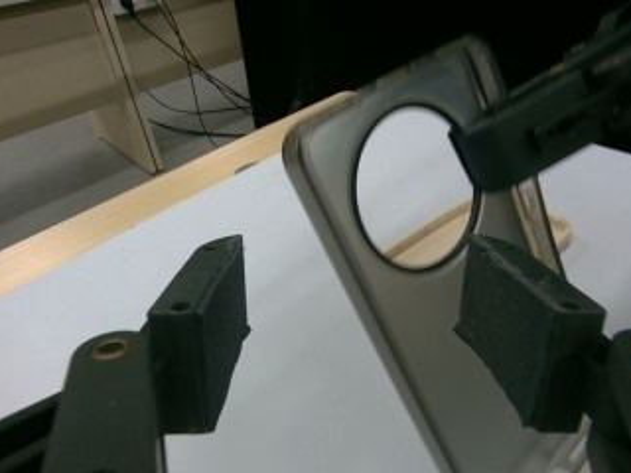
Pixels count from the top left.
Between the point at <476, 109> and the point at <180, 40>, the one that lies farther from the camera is the point at <180, 40>.
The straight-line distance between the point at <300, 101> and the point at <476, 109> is 143.6 cm.
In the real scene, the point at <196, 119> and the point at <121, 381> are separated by 220.4 cm, point to point.
